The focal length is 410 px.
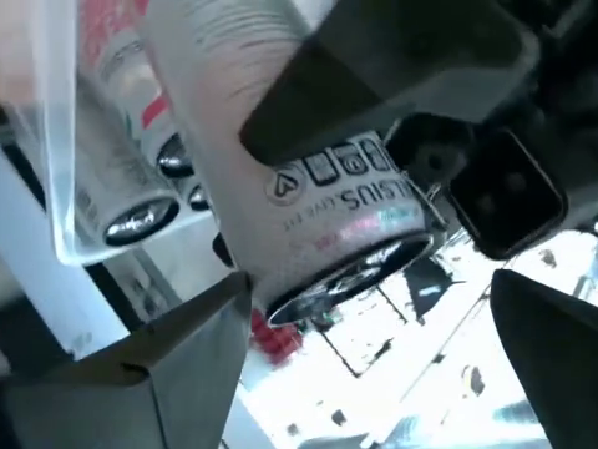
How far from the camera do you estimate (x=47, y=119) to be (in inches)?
6.25

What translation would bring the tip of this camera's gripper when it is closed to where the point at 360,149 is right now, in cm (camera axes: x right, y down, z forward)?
(-0.1, -3.8, 0.0)

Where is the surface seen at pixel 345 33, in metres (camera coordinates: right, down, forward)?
(0.013, -0.053, 0.112)

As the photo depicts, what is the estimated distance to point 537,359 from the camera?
3.25 inches

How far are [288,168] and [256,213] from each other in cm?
1.4

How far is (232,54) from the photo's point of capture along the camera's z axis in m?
0.120

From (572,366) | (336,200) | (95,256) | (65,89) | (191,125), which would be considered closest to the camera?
(572,366)

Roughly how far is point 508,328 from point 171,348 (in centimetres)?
7.5

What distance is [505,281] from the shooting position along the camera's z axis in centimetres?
9.8

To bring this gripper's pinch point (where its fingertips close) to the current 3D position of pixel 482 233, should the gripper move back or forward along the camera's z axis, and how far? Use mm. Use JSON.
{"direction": "forward", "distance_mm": 51}

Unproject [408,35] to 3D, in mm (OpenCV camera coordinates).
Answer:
(30, -52, 109)

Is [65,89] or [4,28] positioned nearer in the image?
[65,89]

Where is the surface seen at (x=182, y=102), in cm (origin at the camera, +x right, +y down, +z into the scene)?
(-3.5, -3.7, 12.6)

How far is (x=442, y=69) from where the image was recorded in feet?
0.339

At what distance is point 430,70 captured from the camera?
104mm

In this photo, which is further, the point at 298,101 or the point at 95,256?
the point at 95,256

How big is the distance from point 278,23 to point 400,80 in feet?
0.155

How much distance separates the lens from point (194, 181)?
261 millimetres

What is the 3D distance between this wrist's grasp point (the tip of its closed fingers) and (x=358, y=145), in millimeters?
39

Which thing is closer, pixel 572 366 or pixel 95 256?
pixel 572 366

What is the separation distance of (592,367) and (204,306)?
0.240 ft

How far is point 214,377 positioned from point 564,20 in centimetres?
13.1

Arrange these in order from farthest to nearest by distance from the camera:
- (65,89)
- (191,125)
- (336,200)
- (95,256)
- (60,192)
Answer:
(95,256), (60,192), (65,89), (191,125), (336,200)

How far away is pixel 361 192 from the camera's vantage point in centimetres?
10.3

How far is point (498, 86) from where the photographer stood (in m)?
0.104

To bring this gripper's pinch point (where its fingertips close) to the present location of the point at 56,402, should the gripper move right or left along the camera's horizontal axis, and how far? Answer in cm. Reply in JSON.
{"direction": "left", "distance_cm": 4.4}
